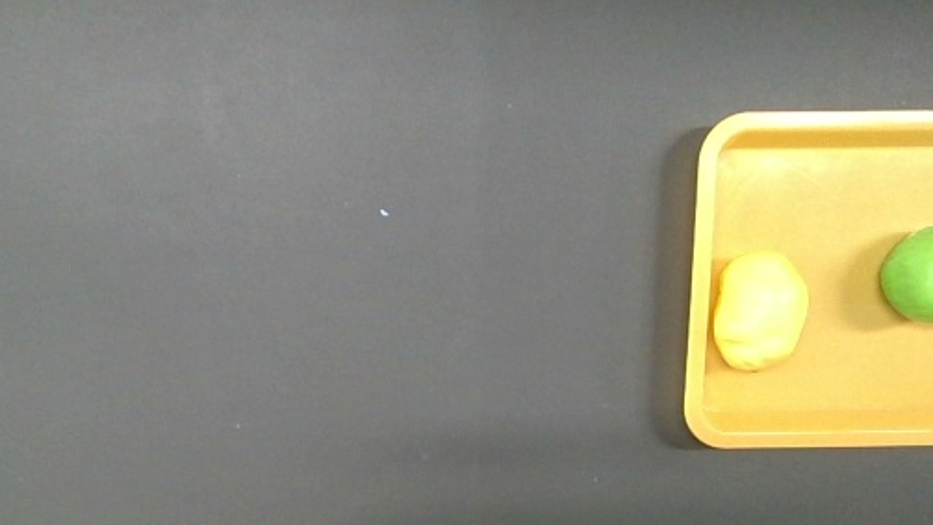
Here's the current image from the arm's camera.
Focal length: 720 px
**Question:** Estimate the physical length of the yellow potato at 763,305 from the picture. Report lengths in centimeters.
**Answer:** 9.3cm

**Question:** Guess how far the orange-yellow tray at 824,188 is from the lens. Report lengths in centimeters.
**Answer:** 57.1cm

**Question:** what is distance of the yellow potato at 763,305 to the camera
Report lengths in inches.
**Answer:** 21.2in

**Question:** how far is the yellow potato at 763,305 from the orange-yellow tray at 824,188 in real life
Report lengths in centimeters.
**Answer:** 12.1cm

